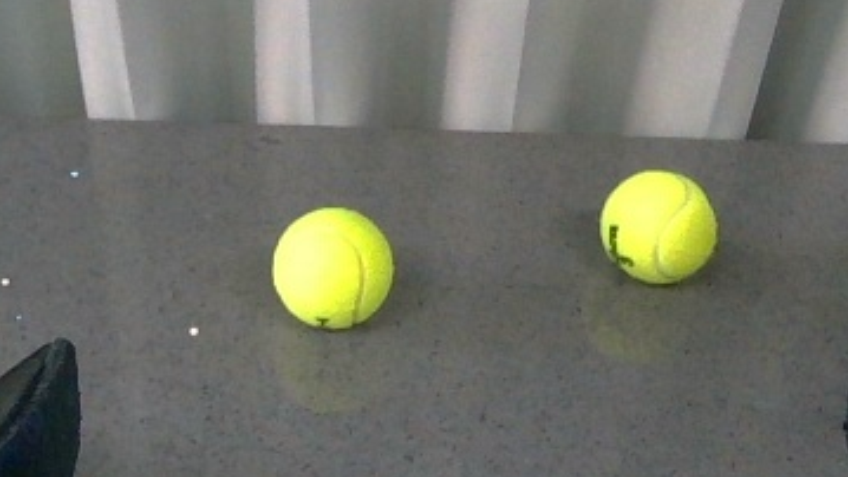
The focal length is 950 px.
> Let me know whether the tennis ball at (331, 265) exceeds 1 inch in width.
yes
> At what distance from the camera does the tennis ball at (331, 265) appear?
Approximately 50.3 centimetres.
